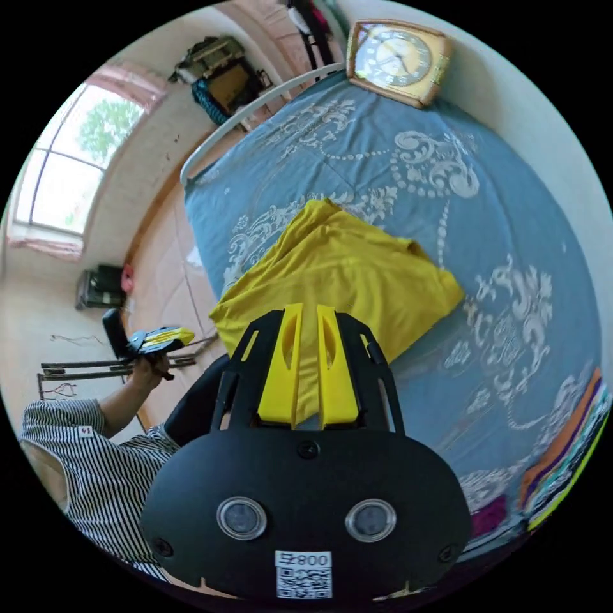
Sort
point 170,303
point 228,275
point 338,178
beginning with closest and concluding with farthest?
1. point 338,178
2. point 228,275
3. point 170,303

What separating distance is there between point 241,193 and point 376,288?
68.1cm

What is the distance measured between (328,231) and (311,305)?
214mm

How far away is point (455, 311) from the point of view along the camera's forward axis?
0.367 metres

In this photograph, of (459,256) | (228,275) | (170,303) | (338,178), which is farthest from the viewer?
(170,303)

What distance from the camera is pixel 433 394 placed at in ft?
1.217

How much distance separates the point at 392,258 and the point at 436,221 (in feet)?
0.614

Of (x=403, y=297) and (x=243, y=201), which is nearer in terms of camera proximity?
(x=403, y=297)

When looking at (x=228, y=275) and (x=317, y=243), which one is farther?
(x=228, y=275)

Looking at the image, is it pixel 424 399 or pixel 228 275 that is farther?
pixel 228 275

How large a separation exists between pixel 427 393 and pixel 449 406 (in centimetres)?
8.1

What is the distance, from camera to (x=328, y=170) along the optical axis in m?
0.514

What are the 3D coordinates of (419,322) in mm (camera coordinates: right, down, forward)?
(274, 23, 398)

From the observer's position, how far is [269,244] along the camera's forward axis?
1.875ft

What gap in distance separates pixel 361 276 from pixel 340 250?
0.298 ft

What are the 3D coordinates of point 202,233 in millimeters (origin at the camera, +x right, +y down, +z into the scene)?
(-504, -375, 712)

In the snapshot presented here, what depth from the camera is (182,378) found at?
175.3 cm

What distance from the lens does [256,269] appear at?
0.548 meters

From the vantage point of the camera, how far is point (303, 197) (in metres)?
0.541

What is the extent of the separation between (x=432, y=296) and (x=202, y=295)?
1.958 m

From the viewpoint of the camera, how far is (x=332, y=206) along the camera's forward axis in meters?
0.486

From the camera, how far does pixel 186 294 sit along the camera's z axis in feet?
6.004

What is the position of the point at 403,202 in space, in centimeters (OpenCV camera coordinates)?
(27.4, -32.5, 42.8)
